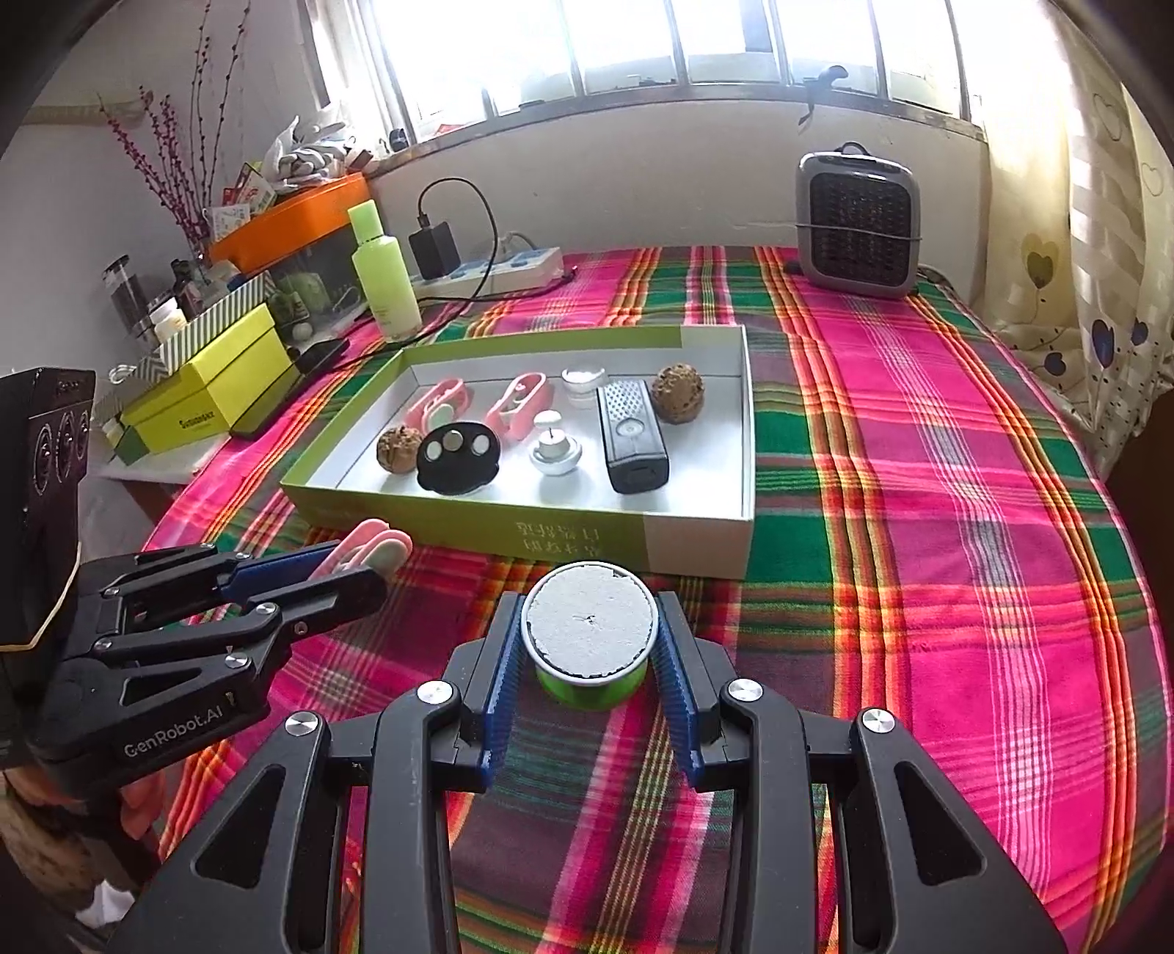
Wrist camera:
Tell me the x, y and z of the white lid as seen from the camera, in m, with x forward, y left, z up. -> 0.105, -0.002, -0.034
